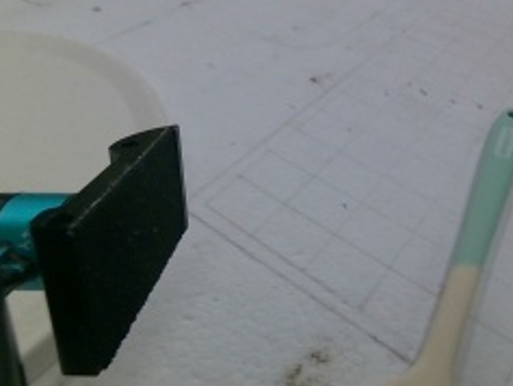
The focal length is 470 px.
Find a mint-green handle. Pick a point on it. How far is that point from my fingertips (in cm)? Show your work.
Where the fingertips would meet: at (365, 159), depth ≈ 11.4 cm
Mint-green handle: at (505, 144), depth ≈ 22.4 cm
Forward = object depth − fingertip depth = 22.4 − 11.4 = 11.0 cm
Right of the fingertips ≈ 7.6 cm
Down from the fingertips ≈ 0.0 cm
Straight-line distance = √(forward² + right² + down²) = √(11.0² + 7.6² + 0.0²) = 13.4 cm
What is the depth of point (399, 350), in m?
0.14
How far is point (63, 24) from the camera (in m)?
0.28
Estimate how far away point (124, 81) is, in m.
0.22
